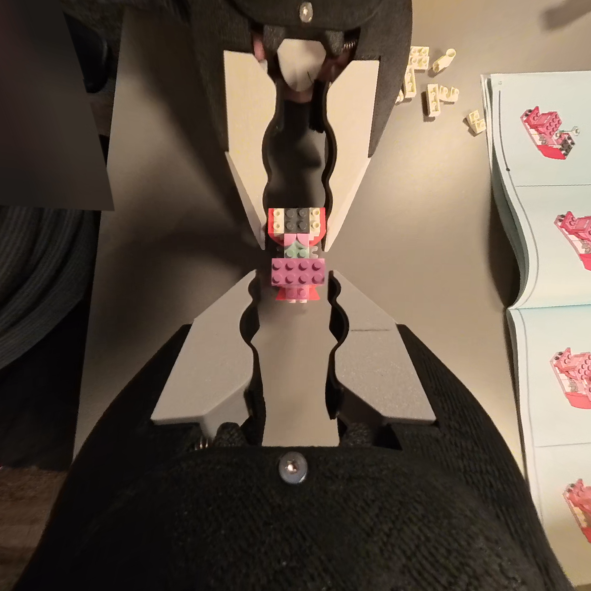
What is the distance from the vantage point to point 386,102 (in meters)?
0.125

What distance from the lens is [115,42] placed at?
27.6 centimetres

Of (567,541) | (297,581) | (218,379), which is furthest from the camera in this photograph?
(567,541)

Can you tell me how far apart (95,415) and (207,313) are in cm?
15.5

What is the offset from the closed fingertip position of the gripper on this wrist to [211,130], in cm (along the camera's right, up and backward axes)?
(-6.5, 11.7, -4.2)

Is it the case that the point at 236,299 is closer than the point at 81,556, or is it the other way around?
the point at 81,556

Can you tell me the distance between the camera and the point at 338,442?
181 millimetres

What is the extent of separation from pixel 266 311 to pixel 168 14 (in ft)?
0.831

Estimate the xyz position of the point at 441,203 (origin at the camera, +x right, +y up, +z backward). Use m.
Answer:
(0.115, 0.072, -0.194)

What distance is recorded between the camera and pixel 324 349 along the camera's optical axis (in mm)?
185

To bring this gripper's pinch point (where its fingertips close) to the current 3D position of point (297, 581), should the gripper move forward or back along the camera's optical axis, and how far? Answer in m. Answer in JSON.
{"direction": "back", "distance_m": 0.116}

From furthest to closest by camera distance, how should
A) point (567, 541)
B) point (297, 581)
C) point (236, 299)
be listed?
point (567, 541)
point (236, 299)
point (297, 581)

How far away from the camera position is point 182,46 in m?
0.199

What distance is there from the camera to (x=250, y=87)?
12.0 cm

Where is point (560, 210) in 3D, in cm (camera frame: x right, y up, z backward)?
(19.2, 6.2, -17.9)

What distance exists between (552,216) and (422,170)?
0.096 m

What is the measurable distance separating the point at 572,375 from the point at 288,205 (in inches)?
9.76

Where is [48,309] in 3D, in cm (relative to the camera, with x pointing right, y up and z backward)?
(-23.9, -1.4, -24.0)

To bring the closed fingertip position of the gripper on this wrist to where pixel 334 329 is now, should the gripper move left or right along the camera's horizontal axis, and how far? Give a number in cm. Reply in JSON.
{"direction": "right", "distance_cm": 1.8}

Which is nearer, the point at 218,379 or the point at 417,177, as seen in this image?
the point at 218,379

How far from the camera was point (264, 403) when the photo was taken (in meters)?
0.180

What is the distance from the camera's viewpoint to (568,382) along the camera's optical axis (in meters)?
0.184

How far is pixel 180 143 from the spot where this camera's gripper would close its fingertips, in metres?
0.144

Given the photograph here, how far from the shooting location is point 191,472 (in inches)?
1.94

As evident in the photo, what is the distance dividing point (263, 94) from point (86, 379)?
218 millimetres

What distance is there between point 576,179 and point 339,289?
0.742 ft

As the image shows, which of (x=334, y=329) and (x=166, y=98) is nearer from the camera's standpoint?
(x=334, y=329)
